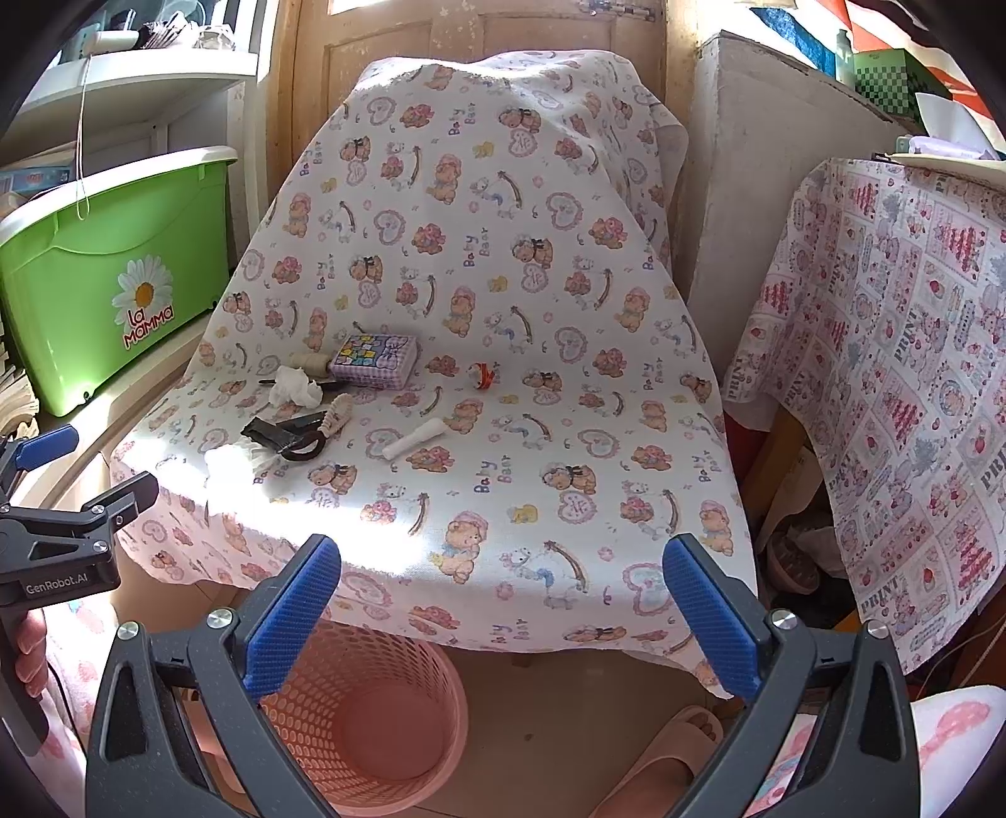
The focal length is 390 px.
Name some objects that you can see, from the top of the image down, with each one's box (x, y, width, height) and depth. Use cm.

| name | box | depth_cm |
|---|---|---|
| purple patterned box | [328, 334, 90, 55] | 33.6 |
| crumpled white tissue | [269, 365, 54, 44] | 31.7 |
| black plastic clip | [241, 412, 86, 49] | 25.9 |
| white tube | [381, 417, 68, 44] | 29.2 |
| crumpled white tissue | [204, 439, 75, 49] | 25.4 |

